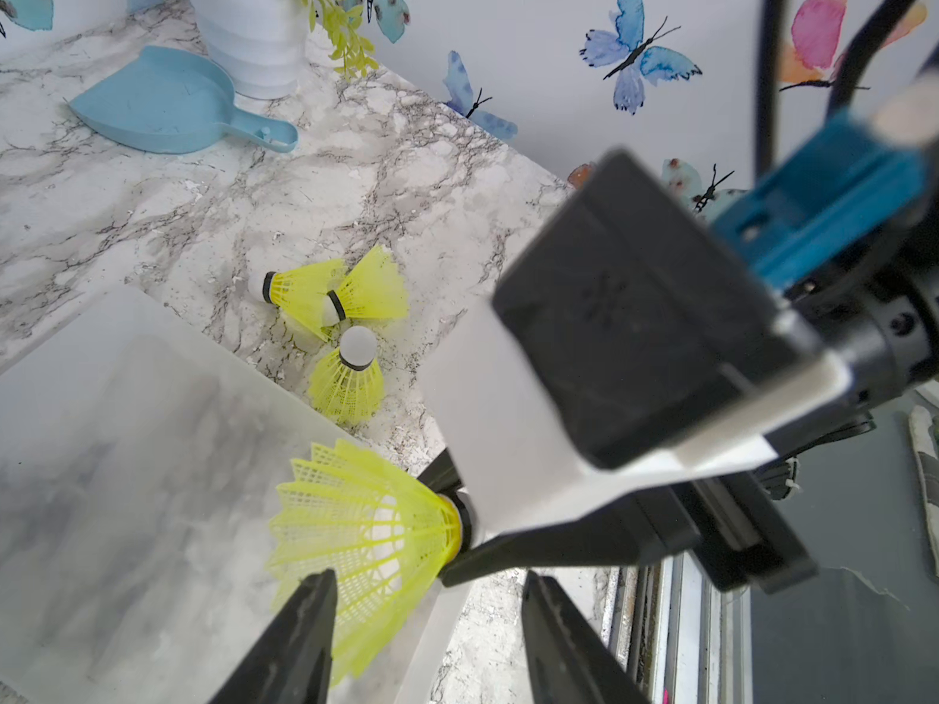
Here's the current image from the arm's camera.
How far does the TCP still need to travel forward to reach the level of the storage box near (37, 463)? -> About 13.6cm
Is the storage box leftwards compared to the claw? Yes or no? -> Yes
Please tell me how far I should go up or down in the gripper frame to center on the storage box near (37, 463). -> 7.8cm down
